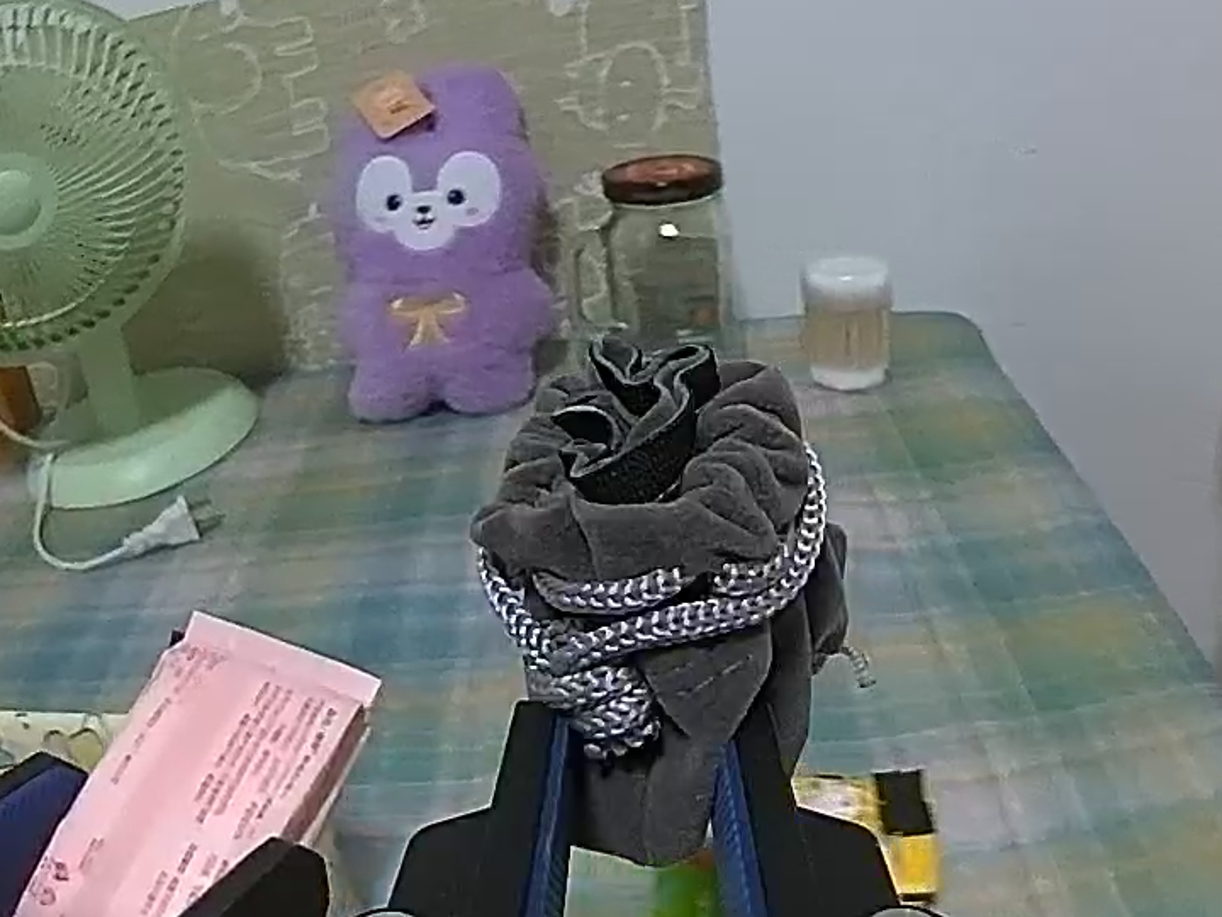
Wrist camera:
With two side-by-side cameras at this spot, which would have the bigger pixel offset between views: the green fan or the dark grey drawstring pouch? the dark grey drawstring pouch
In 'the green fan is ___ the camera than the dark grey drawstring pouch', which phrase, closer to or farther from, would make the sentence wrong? closer to
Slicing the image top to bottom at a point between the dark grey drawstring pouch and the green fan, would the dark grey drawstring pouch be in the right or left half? right
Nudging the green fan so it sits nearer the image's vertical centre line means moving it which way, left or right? right
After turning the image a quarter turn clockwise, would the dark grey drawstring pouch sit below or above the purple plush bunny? below
